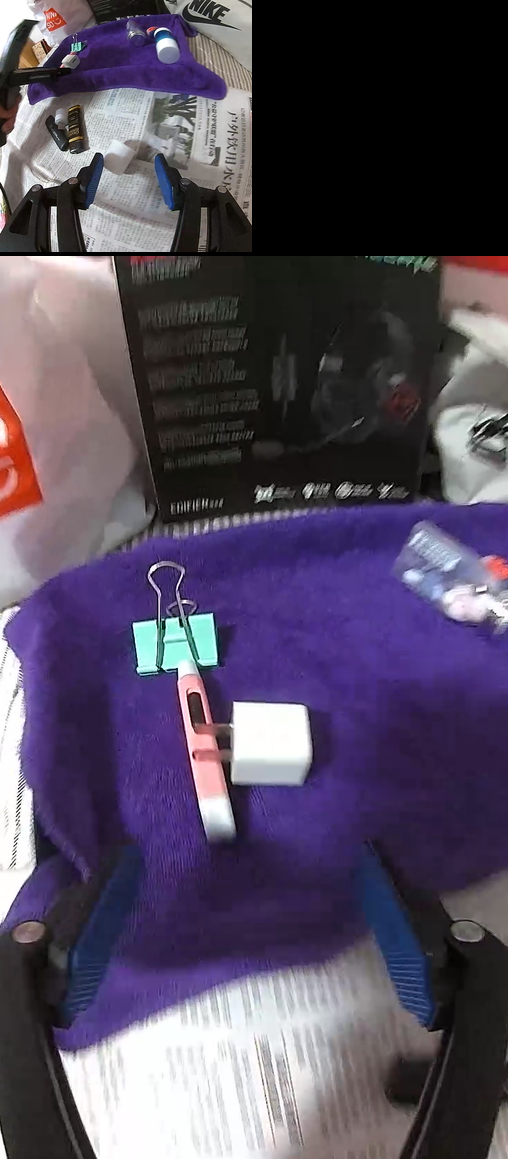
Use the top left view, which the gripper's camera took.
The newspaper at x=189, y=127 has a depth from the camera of 0.137 m.
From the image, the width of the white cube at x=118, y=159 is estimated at 0.026 m.
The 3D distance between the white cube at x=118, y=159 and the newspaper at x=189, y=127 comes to 0.086 m.
